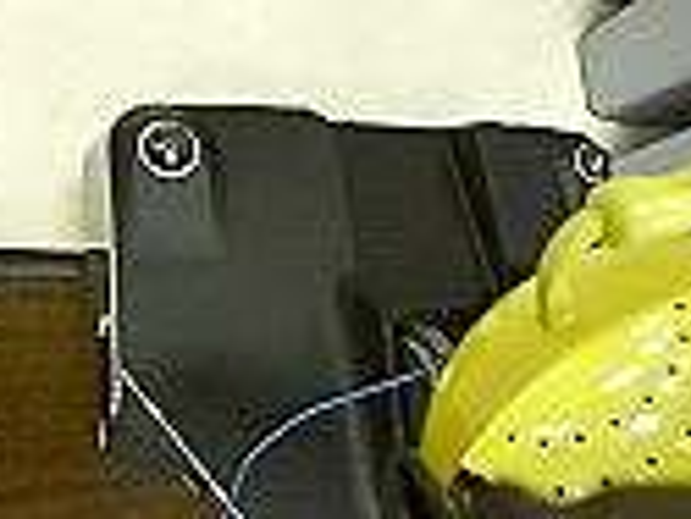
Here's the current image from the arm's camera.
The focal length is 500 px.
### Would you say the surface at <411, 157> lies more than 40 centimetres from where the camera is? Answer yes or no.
Yes

